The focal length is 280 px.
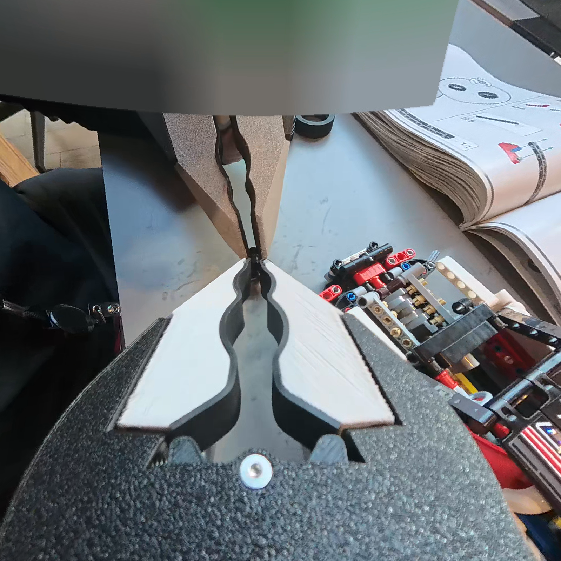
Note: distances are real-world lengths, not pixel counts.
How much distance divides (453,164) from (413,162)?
0.132ft

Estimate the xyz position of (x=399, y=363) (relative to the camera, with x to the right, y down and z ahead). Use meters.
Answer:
(0.033, 0.023, 0.081)

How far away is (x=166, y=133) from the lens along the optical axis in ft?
0.482

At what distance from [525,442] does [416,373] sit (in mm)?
78

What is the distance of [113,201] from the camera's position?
23.9cm

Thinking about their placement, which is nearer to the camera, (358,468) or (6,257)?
(358,468)

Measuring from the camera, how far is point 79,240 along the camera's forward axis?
0.966 ft

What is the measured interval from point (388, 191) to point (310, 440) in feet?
0.839

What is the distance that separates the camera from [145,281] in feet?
0.679

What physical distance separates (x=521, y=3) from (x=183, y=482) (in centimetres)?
75.5

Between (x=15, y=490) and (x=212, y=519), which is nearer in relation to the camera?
(x=212, y=519)

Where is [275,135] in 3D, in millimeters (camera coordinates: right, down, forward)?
(-4, -77, 153)

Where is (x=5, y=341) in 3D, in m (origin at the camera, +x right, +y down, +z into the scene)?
(-0.179, 0.040, 0.167)

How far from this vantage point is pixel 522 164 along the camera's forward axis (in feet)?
0.800

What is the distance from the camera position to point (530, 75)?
39.1 cm

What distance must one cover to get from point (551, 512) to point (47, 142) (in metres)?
1.747

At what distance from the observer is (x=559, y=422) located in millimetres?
121

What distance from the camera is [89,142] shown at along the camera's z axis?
1238 millimetres

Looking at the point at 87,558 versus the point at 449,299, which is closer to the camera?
the point at 87,558

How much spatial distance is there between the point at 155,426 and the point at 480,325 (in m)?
0.166

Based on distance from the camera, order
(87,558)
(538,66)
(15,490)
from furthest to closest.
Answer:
1. (538,66)
2. (15,490)
3. (87,558)

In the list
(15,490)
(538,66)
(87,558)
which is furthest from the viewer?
(538,66)

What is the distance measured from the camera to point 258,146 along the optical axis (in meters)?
0.152
